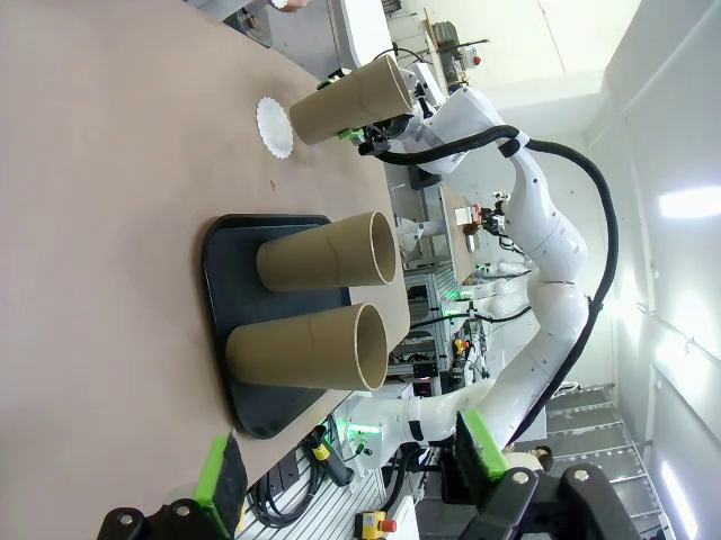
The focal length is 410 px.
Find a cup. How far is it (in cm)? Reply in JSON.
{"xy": [331, 349], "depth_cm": 36.3}
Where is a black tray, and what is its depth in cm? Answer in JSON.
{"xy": [237, 295], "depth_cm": 45.6}
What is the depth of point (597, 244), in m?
3.590
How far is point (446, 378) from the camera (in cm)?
362.5
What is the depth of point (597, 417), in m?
3.387
